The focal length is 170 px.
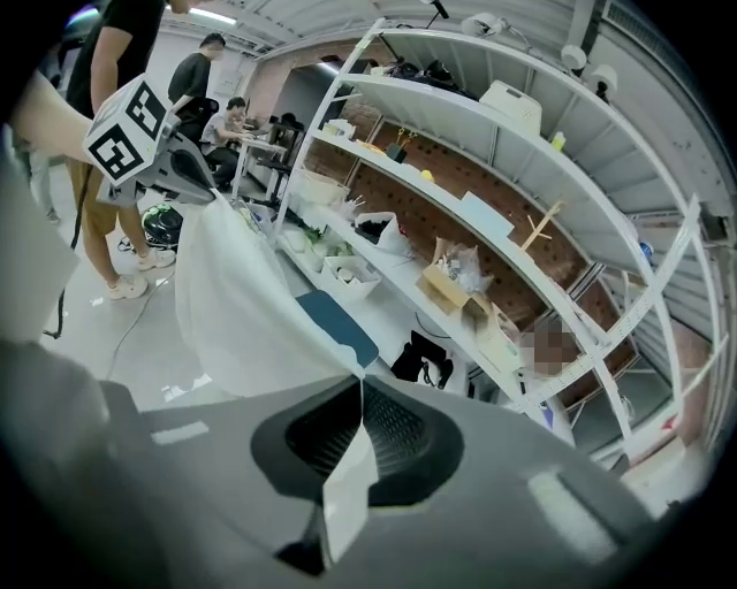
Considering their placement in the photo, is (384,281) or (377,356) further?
(384,281)

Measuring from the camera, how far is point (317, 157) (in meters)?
1.61

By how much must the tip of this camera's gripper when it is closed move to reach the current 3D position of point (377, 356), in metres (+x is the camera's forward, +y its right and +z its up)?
(0.545, 0.053, -0.201)

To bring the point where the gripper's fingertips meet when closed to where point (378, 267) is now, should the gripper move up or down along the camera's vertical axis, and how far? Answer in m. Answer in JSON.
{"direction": "up", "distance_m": 0.172}

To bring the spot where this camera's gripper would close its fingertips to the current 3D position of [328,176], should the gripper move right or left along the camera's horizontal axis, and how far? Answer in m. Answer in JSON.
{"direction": "left", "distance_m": 0.374}

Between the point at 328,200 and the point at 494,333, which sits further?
the point at 328,200

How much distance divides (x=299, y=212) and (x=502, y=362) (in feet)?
7.59

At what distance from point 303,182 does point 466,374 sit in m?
1.84

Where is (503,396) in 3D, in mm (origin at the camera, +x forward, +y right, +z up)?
(900, 956, -729)

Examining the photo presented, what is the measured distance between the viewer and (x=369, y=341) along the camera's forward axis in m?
0.69

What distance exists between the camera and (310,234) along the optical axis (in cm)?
118.1

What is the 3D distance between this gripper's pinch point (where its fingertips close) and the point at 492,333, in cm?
78.8

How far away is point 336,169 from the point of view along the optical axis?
152.8 cm

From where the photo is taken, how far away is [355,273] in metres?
1.21

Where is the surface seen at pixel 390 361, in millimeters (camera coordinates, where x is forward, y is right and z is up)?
(976, 152, -419)

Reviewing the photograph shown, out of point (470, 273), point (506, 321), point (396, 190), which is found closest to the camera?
point (470, 273)

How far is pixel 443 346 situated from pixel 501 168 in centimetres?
134.4

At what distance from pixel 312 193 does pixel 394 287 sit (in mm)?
977

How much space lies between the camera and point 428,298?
0.80 m

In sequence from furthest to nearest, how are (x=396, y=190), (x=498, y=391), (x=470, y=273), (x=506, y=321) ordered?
(x=396, y=190)
(x=498, y=391)
(x=506, y=321)
(x=470, y=273)

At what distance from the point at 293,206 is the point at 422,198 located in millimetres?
1584

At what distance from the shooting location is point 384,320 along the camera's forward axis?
3.927 feet

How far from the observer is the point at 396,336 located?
1.14 m

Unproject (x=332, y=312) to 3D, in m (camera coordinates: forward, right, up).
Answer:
(0.710, -0.137, -0.089)

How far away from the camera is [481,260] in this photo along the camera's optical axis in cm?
111.8

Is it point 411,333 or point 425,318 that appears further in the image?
point 425,318

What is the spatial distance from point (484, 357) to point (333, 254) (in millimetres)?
1083
